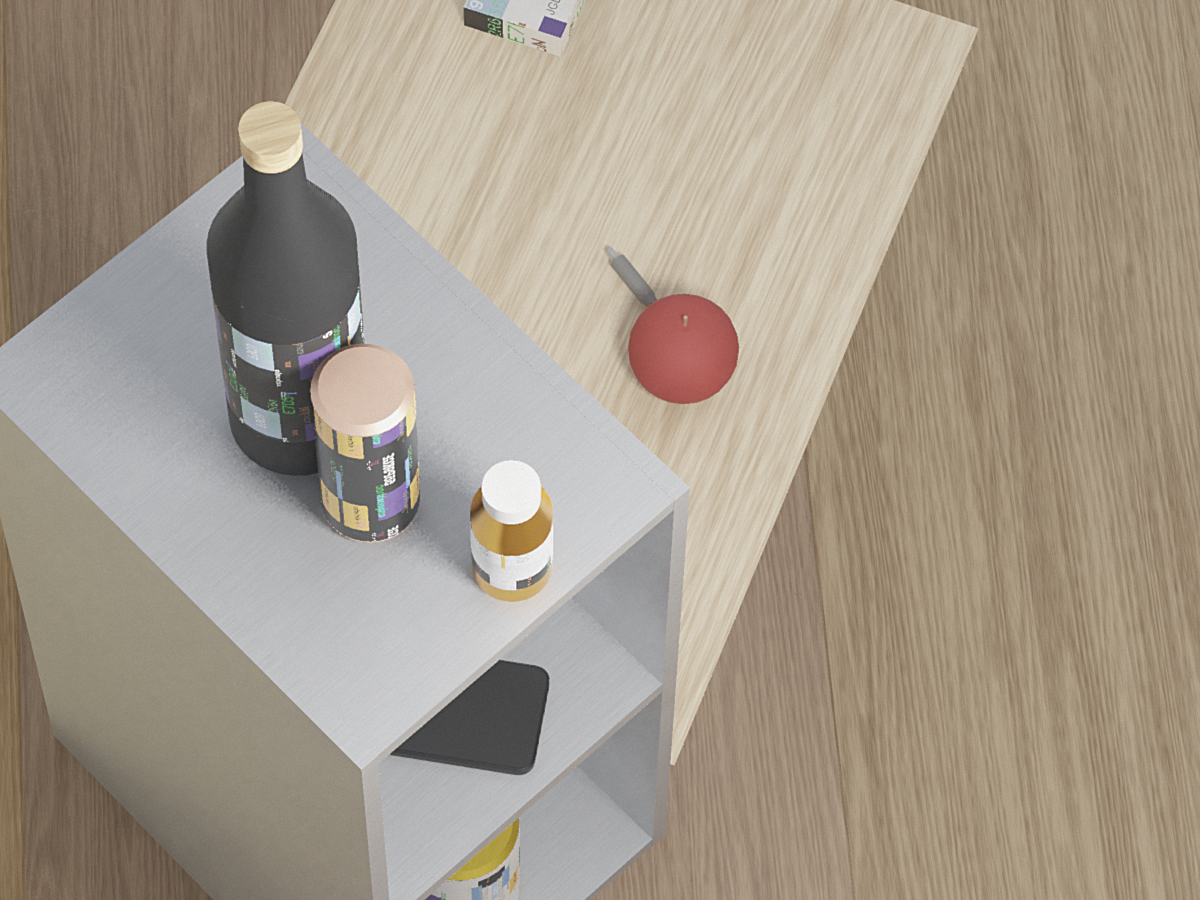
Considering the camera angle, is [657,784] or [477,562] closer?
[477,562]

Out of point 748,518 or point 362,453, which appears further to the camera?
point 748,518

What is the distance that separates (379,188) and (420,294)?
61.7 cm

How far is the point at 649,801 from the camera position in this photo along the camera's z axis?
9.201ft

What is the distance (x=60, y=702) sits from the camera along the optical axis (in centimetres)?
281.0

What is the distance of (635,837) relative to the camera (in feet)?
9.36

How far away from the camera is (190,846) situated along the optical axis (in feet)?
9.16

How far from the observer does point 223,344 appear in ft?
7.62

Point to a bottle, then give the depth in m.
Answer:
[280,291], 2.243 m

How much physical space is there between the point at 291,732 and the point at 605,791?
1.618 ft

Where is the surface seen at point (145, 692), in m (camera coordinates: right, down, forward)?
(-0.264, 0.141, 2.610)

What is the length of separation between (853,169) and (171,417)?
790 mm

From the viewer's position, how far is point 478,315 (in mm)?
2462

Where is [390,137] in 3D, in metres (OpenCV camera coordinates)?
(-0.144, -0.215, 3.094)

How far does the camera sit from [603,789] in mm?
2864

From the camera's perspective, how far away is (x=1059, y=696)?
3.60 metres

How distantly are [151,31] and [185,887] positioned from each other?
0.64 metres

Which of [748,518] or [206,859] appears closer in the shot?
[206,859]
